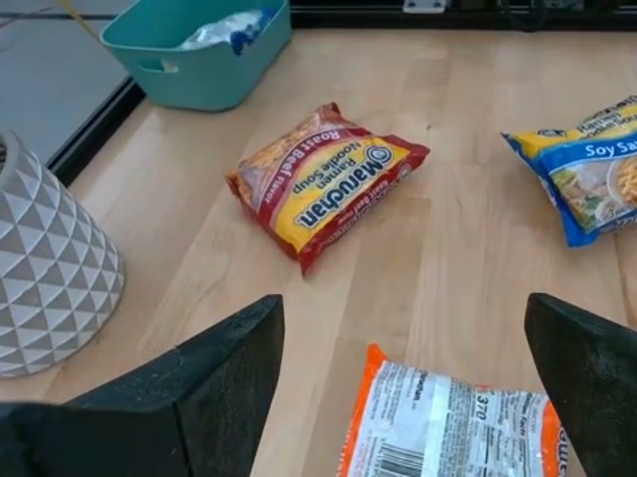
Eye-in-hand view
> Would a coin placed midway between the blue-yellow packet at 627,166 and the potted green plant be on the left of the potted green plant in the photo?
No
> Which side of the blue-yellow packet at 627,166 needs a block so the potted green plant can't slide sideways into it, left or right, from the camera's view?
Left
> Viewing this photo on a small screen that starts at the top and scrolls down, which of the potted green plant or the blue-yellow packet at 627,166 comes into view last?
The potted green plant
> If the photo is revealed on screen with a downward wipe, which of the blue-yellow packet at 627,166 or the potted green plant shows up first?
The blue-yellow packet
